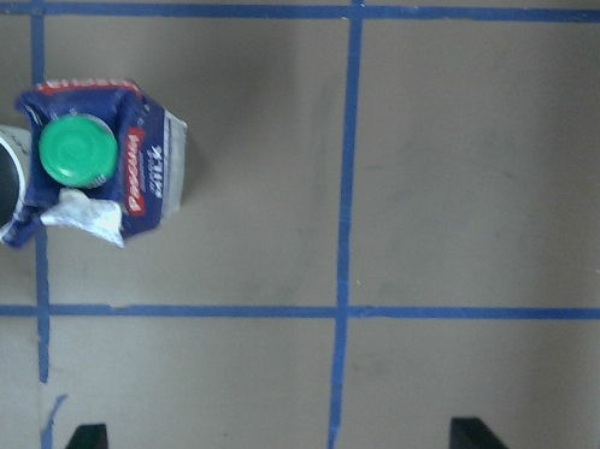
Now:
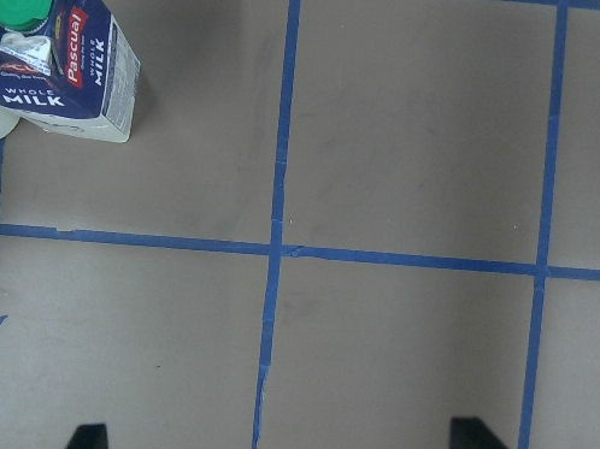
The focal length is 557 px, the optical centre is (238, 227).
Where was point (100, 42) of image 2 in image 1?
[156, 148]
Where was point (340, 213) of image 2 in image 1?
[410, 270]
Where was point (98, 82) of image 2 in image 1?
[158, 195]
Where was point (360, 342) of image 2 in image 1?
[433, 399]
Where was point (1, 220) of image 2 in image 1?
[52, 301]
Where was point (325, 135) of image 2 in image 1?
[392, 188]
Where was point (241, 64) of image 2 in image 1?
[297, 116]
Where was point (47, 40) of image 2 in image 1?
[116, 205]
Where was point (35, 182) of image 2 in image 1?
[83, 258]
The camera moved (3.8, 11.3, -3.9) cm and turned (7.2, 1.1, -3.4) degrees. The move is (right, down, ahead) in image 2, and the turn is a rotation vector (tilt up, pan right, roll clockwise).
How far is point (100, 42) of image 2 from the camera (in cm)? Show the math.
Match in image 1: (156, 148)
Lens distortion: small
Without the rotation = (156, 148) rotated by (-7.2, -1.1, 3.4) degrees = (149, 213)
Disparity in y = 213 - 42 = 171 px
Pixels from centre = 213 - 227 = -14 px
Depth = (focal length × move down - pixels from centre × move ahead) / disparity = (557 × 11.3 - (-14) × (-3.9)) / 171 = (6294.1 - 54.6) / 171 = 6239.5 / 171 = 36.5 cm
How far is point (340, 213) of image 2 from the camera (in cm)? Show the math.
Match in image 1: (410, 270)
Lens distortion: small
Without the rotation = (410, 270) rotated by (-7.2, -1.1, 3.4) degrees = (397, 351)
Disparity in y = 351 - 213 = 138 px
Pixels from centre = 351 - 227 = 124 px
Depth = (focal length × move down - pixels from centre × move ahead) / disparity = (557 × 11.3 - 124 × (-3.9)) / 138 = (6294.1 - (-483.6)) / 138 = 6777.7 / 138 = 49.1 cm
